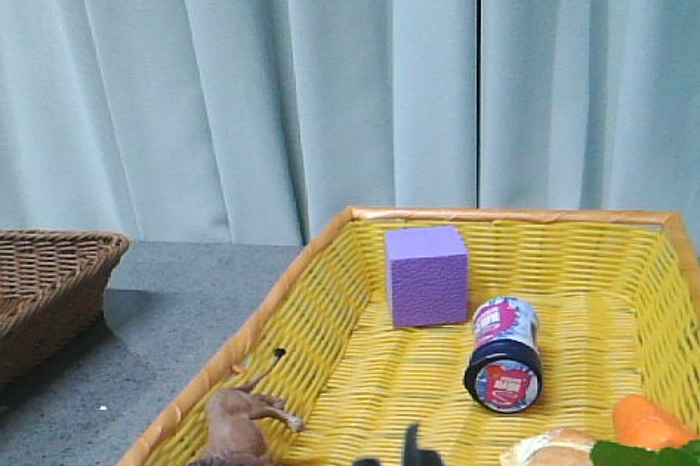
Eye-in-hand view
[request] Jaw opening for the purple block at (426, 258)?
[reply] Roughly 62 mm
